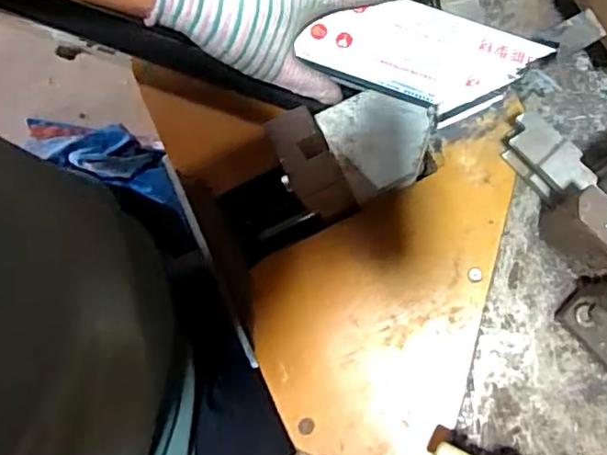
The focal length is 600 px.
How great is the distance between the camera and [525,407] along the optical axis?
455mm

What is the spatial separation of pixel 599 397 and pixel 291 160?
29.3 centimetres

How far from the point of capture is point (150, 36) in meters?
0.541

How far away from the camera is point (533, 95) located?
1.563ft

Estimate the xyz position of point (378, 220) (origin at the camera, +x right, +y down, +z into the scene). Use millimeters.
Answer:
(62, -6, 491)

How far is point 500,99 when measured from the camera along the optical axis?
1.564 feet

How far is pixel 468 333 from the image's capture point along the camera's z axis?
1.531ft

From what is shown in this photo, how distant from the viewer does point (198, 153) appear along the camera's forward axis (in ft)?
1.716

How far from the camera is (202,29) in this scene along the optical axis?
0.408 meters

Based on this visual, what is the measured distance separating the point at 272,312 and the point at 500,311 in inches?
6.96

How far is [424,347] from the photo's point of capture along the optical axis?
0.470 meters

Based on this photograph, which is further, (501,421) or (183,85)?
(183,85)

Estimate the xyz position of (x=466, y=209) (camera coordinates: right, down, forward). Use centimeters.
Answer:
(13.1, -1.4, 47.6)

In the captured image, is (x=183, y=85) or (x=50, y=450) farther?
(x=183, y=85)

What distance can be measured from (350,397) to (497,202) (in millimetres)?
185

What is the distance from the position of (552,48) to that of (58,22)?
0.414 m

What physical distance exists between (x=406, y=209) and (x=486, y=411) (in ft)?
0.535

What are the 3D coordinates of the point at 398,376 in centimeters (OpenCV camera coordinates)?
(7.4, 11.0, 47.3)

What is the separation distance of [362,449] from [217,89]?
305 millimetres

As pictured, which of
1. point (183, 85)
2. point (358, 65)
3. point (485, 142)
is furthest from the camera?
point (183, 85)

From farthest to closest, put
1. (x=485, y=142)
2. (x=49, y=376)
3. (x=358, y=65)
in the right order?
(x=485, y=142) → (x=358, y=65) → (x=49, y=376)

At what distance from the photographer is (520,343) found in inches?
18.12
